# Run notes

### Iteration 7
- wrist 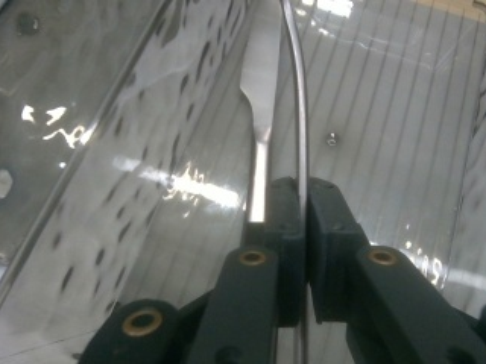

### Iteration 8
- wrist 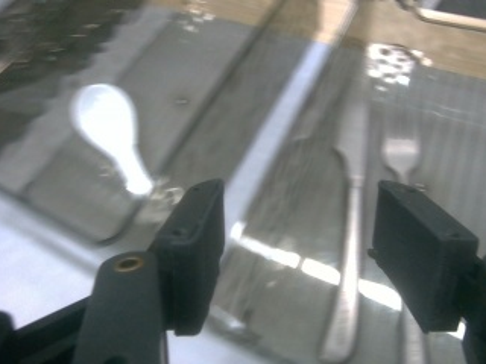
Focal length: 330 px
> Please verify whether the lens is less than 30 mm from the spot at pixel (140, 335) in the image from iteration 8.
no
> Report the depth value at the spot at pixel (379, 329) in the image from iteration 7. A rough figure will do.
about 56 mm
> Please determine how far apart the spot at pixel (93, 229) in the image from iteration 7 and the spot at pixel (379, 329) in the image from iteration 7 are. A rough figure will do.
about 102 mm
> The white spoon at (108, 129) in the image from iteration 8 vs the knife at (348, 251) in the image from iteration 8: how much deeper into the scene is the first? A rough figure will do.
about 62 mm
